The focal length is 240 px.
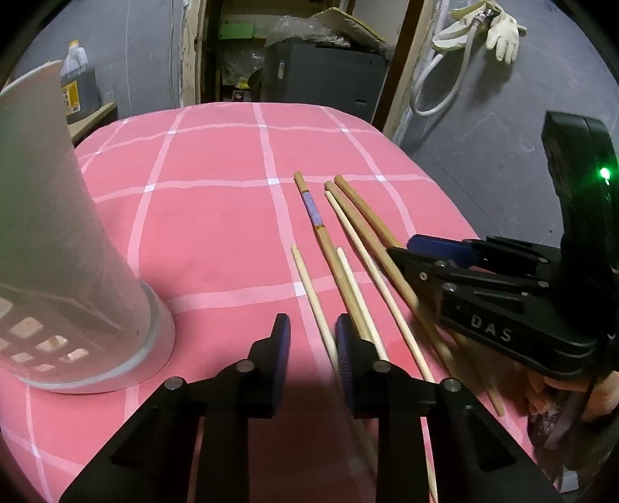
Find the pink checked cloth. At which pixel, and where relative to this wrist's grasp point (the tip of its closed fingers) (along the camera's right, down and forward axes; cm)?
[216, 232], offset (-6.3, -5.4, 2.1)

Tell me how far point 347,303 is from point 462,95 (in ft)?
2.844

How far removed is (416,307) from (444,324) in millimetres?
44

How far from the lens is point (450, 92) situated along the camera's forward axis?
21.36 inches

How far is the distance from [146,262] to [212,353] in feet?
0.241

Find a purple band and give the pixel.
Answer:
(313, 208)

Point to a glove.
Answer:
(498, 31)

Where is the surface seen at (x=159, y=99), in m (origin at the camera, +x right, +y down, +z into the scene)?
(-0.431, -0.458, 0.452)

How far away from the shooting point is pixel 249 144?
0.219m

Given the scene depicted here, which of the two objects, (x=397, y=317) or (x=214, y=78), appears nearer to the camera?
(x=397, y=317)

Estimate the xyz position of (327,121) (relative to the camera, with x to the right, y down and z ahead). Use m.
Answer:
(0.023, -0.195, 0.290)

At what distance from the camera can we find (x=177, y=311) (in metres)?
0.117

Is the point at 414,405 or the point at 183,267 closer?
the point at 414,405

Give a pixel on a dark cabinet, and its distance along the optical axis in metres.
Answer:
[325,82], 0.859 metres

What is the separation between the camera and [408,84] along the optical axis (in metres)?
0.611

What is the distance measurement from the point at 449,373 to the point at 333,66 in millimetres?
1169

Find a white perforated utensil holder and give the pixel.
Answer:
(57, 248)

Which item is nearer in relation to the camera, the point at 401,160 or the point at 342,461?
the point at 342,461

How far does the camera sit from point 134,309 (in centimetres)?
7.6

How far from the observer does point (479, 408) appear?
0.049 m

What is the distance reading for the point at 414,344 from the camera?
124 mm

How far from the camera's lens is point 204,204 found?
6.40 inches
